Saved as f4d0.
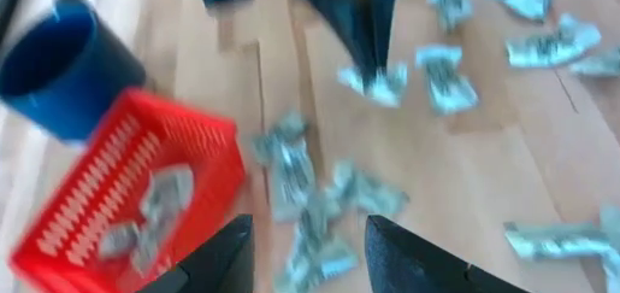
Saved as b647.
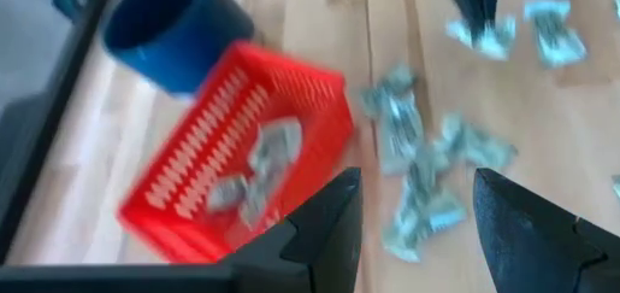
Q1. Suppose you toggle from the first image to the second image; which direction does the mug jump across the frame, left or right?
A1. right

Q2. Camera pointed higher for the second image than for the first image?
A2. no

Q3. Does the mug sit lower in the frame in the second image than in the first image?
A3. no

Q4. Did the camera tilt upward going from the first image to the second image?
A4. no

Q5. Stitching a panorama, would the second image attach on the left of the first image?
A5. yes

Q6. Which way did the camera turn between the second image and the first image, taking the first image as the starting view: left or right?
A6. left

